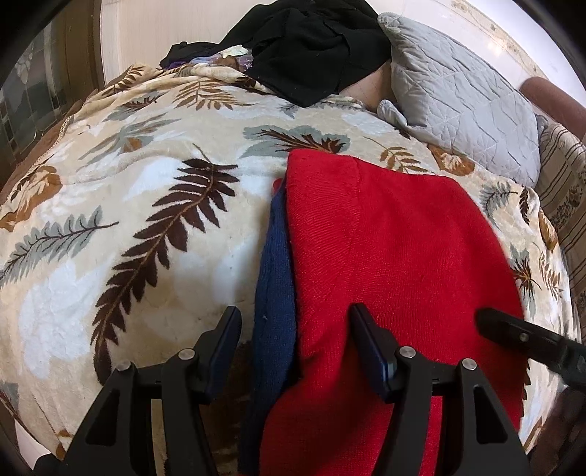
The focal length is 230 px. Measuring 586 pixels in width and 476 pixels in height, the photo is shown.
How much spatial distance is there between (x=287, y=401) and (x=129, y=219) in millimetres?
172

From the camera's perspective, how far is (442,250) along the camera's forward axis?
0.13m

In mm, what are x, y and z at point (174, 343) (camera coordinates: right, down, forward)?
(-68, 53, 111)

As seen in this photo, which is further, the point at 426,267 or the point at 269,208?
the point at 269,208

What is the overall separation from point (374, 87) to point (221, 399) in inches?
23.65

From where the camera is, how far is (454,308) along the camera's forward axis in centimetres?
11.0

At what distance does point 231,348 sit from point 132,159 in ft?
0.71

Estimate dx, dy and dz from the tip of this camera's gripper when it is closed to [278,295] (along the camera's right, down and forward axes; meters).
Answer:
(-0.006, -0.014, -0.026)

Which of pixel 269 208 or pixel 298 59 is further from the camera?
pixel 298 59

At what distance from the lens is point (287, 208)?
0.13 m

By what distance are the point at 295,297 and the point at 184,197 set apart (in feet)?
0.42

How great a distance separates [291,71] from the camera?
34.9 cm

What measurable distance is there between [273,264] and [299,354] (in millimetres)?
46

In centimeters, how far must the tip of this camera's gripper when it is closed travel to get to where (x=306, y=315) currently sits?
3.4

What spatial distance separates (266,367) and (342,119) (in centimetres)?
38.8

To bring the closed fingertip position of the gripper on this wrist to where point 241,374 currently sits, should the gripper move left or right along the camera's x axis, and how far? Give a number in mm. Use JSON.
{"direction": "left", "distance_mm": 28}

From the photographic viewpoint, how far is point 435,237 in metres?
0.14

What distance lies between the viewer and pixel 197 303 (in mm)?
128

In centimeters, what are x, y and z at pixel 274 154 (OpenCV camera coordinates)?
(-1.9, -10.5, 22.6)

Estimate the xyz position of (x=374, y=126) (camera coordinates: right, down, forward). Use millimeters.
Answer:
(150, -228, 346)

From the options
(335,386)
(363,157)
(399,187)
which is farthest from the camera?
(363,157)

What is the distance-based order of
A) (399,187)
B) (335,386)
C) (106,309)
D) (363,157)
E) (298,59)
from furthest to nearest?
(298,59), (363,157), (399,187), (106,309), (335,386)

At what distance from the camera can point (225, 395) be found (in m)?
0.10

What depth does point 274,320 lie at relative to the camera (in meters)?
0.10

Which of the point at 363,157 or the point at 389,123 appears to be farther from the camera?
the point at 389,123

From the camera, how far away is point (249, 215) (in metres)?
0.18

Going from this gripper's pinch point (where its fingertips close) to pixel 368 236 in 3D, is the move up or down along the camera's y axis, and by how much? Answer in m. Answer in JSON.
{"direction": "up", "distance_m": 0.044}
